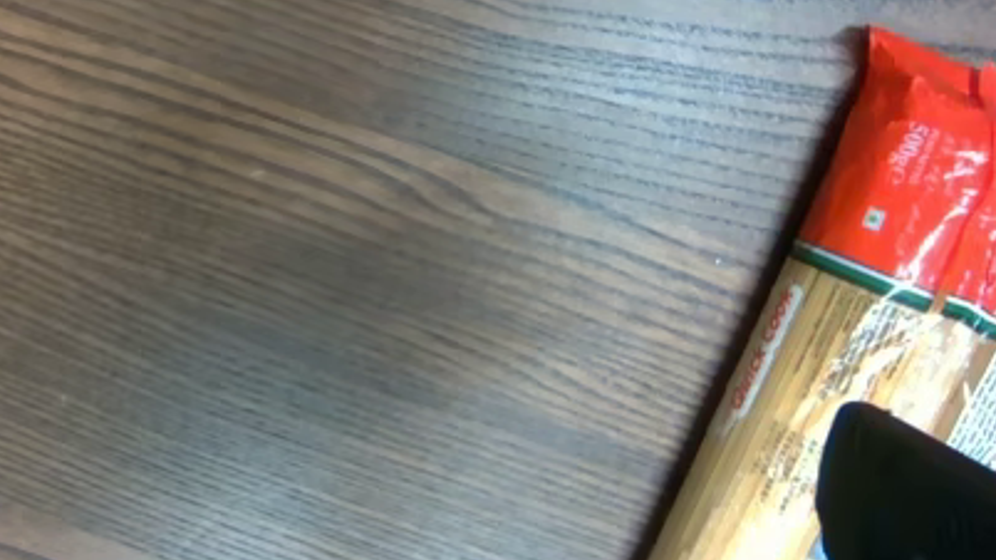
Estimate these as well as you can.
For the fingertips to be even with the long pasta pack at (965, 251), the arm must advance 11.4 centimeters.
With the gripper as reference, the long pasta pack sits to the right.
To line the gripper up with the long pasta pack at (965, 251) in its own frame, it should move 15.9 centimeters right and 4.5 centimeters down.
